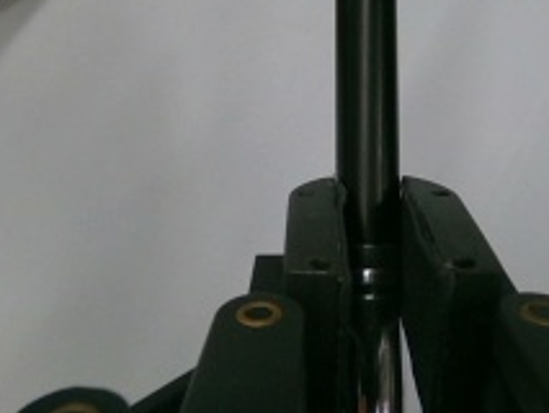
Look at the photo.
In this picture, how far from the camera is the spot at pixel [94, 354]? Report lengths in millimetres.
About 181 mm from the camera.
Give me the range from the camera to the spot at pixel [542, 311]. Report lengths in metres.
Its depth is about 0.07 m.
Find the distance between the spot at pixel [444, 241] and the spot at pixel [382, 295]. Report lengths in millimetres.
Close to 16 mm.
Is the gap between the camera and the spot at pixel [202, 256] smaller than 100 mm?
no
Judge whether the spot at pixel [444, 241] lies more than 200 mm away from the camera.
no
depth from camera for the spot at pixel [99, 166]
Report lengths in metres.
Roughly 0.20 m.
